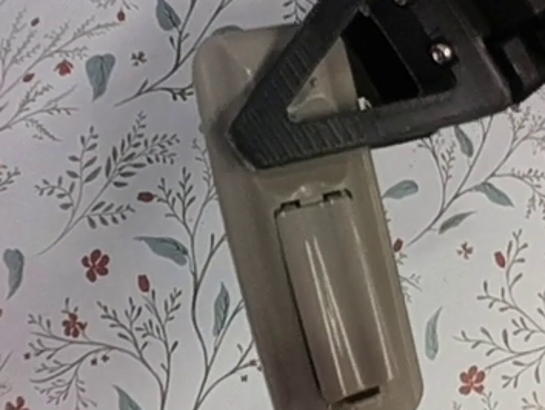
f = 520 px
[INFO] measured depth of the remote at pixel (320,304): 14.6 cm.
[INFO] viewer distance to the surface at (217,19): 33.9 cm.
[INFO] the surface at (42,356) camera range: 26.4 cm.
